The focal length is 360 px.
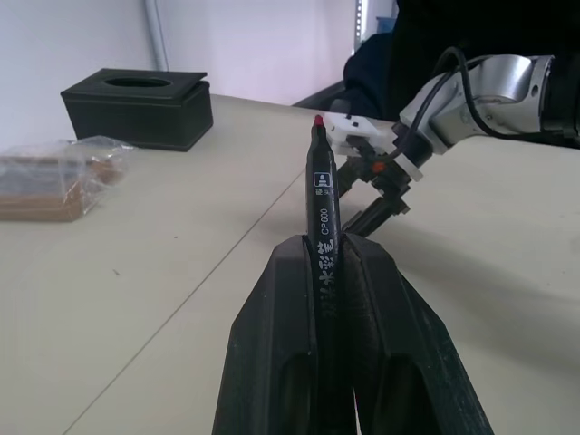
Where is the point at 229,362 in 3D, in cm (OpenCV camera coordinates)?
(-1.1, 2.4, 6.1)

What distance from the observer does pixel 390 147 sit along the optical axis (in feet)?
1.075

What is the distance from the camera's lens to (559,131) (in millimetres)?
267

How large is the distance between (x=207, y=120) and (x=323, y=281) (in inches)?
24.02

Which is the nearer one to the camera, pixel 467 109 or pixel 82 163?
pixel 467 109

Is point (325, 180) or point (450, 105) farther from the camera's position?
point (450, 105)

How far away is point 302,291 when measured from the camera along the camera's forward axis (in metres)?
0.066

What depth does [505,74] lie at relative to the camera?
27.4cm

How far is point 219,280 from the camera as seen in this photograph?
0.345 m

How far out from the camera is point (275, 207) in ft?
1.473

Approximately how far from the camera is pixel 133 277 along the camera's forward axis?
34.8 centimetres

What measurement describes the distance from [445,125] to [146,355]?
0.312 metres

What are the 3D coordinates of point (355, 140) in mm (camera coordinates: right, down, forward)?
(57, -71, 320)

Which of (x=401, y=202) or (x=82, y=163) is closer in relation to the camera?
(x=401, y=202)

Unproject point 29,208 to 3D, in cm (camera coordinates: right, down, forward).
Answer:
(-31.2, -1.2, 41.8)

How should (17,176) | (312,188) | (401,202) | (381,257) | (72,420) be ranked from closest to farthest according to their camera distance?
(381,257) < (312,188) < (72,420) < (401,202) < (17,176)

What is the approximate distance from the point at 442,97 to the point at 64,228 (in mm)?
429

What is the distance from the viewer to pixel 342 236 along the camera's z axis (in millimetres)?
96

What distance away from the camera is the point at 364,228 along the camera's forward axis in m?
0.343

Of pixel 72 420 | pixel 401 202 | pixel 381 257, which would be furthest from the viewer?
pixel 401 202

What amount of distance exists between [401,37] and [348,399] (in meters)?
0.834

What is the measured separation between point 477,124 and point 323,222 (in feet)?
0.834

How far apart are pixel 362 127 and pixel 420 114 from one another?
50mm
